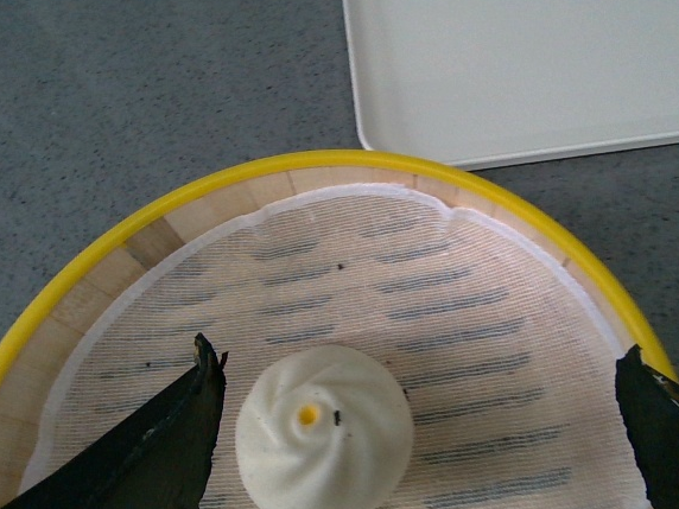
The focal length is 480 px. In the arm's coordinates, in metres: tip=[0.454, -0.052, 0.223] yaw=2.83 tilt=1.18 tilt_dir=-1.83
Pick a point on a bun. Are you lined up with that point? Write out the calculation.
Bun: pixel (324, 439)
Where the gripper would land, going straight down: (416, 456)
Offset right in the image ≈ -0.025 m
Offset up in the image ≈ -0.001 m
Image right, in the arm's axes = (cos(yaw), sin(yaw)) = (cos(2.83), sin(2.83)) = (-0.952, 0.307)
Image up, in the arm's axes = (-sin(yaw), cos(yaw)) = (-0.307, -0.952)
Move = offset right · image right + offset up · image up = -0.025 · (-0.952, 0.307) + (-0.001) · (-0.307, -0.952) = (0.024, -0.007) m
Target = tip + move = (0.454, -0.052) + (0.024, -0.007) = (0.478, -0.059) m
Length of the move = √(0.024² + (-0.007)²) = 0.025 m
Lined up (within 0.02 m)? 0.025 ≥ 0.02, so no
